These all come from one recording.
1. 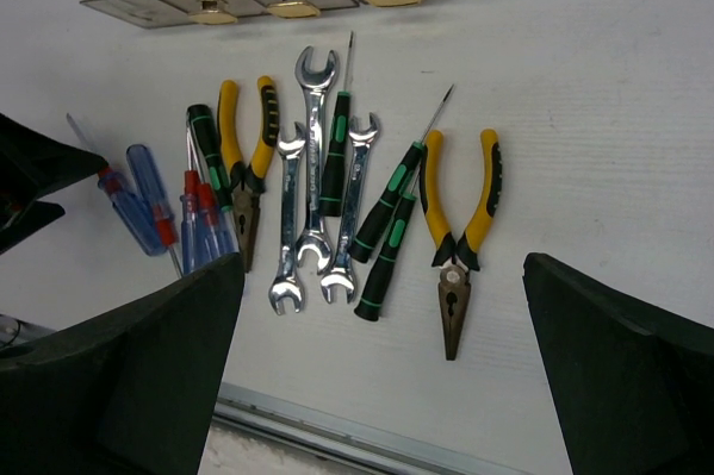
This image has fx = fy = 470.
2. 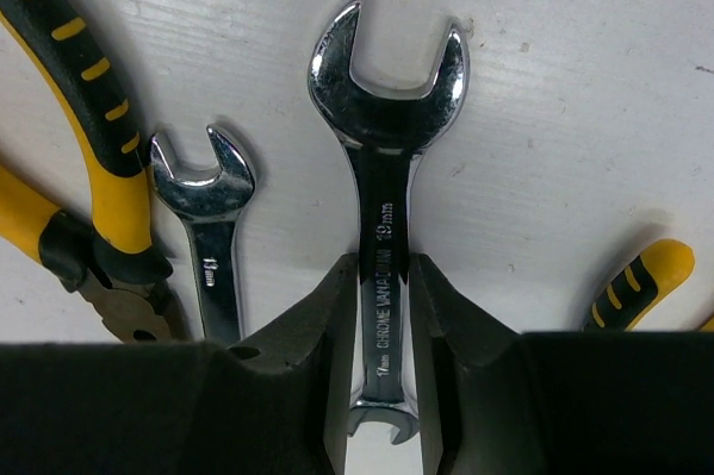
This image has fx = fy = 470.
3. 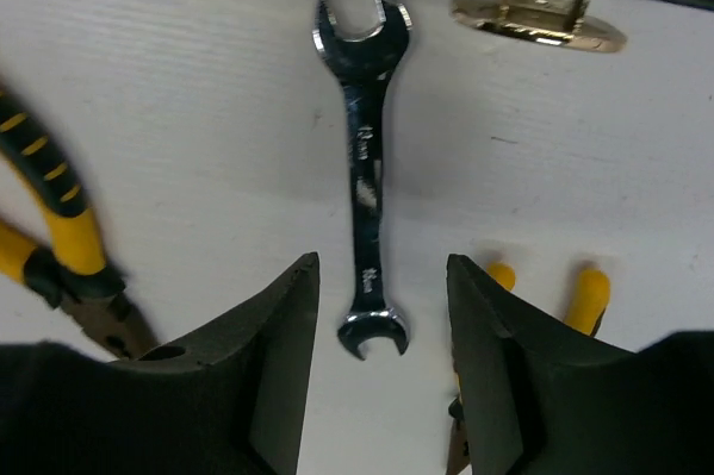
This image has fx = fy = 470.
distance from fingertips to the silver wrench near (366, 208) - 2.5 centimetres
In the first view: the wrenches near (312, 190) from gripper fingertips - 23.8 centimetres
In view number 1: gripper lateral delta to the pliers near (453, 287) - Right 4.9 centimetres
